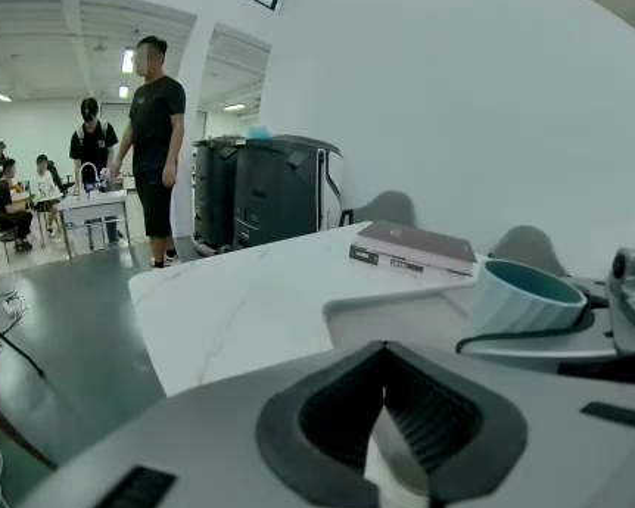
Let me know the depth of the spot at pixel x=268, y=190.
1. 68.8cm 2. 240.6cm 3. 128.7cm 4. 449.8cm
3.
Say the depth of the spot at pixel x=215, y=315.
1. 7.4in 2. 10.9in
2.
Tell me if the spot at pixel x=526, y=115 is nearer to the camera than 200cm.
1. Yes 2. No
1.
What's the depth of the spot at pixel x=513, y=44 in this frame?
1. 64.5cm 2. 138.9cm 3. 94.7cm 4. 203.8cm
1.
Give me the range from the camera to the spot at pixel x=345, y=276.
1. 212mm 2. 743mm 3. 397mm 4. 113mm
3.
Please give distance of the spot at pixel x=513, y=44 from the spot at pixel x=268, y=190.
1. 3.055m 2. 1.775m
2.
